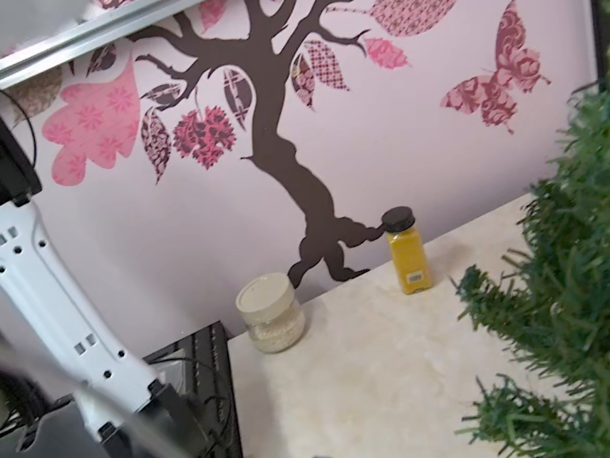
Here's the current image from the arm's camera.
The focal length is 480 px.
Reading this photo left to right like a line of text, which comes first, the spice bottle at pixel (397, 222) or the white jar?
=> The white jar
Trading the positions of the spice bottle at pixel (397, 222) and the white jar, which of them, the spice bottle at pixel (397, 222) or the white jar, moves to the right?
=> The white jar
